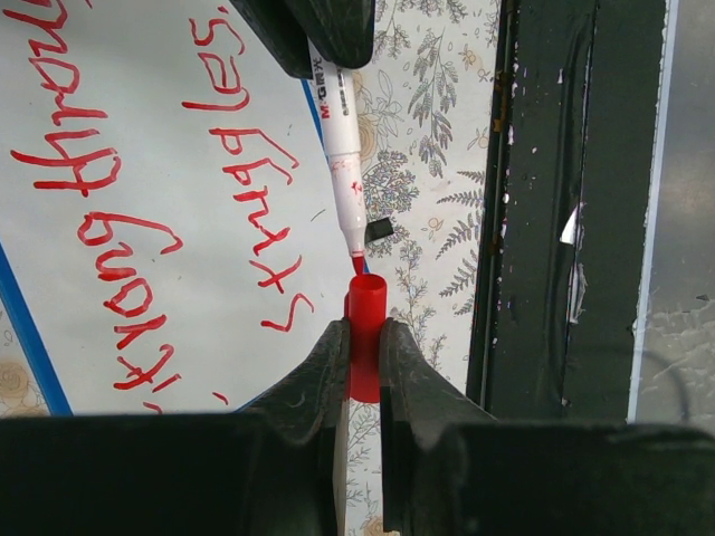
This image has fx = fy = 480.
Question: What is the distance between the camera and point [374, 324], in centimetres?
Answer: 13.6 cm

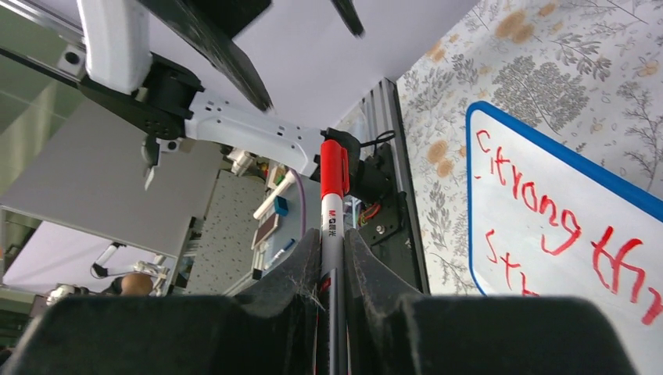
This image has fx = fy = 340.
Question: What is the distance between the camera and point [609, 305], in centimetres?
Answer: 17.5 cm

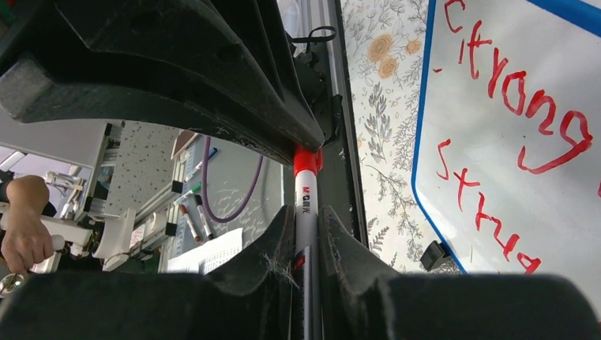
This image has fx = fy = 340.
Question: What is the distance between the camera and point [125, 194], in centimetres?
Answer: 207.4 cm

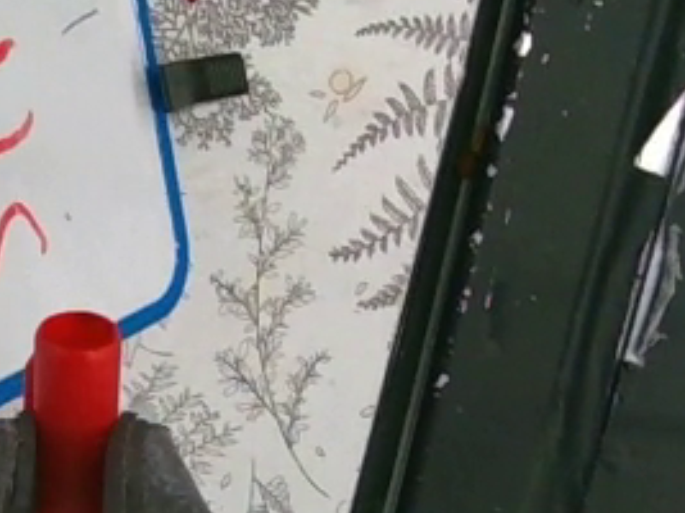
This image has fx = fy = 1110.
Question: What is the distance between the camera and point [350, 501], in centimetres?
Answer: 38.9 cm

